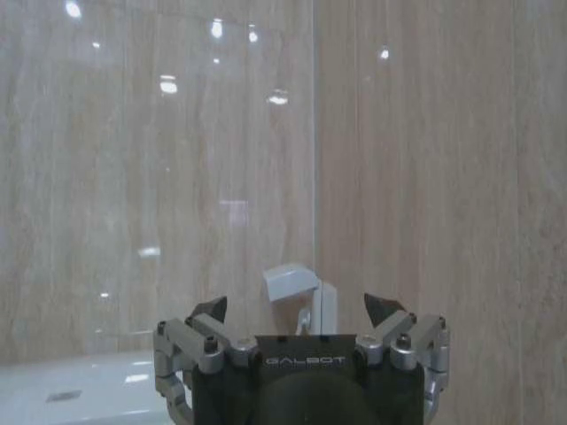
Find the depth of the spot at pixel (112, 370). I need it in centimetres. Approximately 47.4 centimeters
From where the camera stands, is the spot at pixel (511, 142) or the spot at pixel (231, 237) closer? The spot at pixel (511, 142)
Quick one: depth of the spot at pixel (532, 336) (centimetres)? Approximately 22.8 centimeters
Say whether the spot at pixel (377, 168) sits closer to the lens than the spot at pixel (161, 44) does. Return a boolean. True
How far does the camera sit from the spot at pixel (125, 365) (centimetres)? Approximately 49.8 centimeters
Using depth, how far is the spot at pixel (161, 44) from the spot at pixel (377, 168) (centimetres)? Approximately 57.1 centimeters
